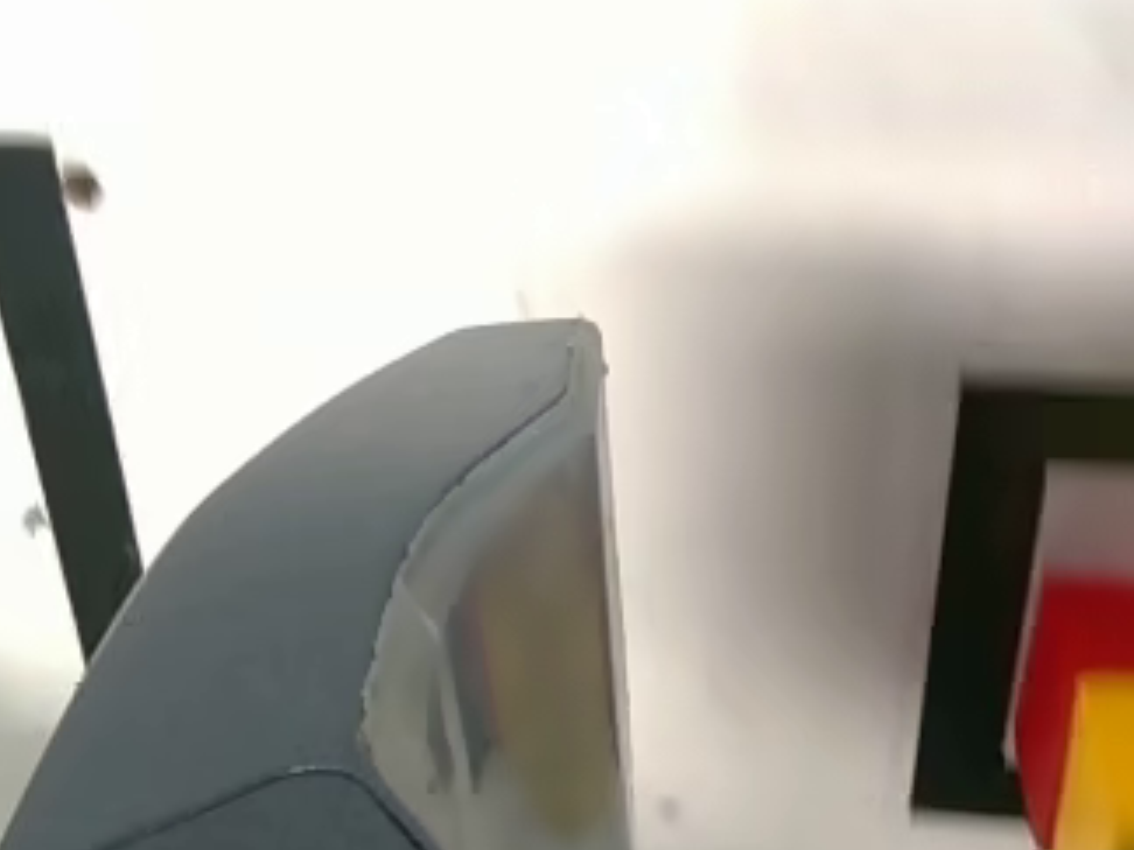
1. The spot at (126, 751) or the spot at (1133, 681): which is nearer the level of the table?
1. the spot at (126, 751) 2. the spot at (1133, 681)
2.
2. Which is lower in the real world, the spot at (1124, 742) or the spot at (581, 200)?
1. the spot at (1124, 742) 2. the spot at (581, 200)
2.
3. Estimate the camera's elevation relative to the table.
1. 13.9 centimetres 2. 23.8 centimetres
2.
